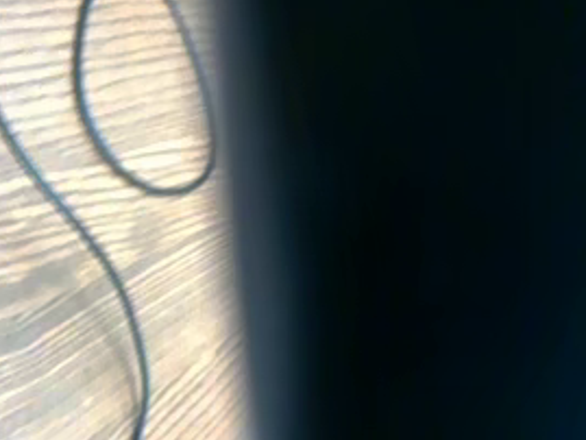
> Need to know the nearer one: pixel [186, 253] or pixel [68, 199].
Pixel [68, 199].
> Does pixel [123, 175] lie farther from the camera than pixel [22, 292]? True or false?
True.
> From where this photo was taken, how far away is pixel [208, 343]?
57.6 centimeters.
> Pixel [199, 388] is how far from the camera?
55.8 centimeters.
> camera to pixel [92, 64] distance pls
51.2 centimeters.
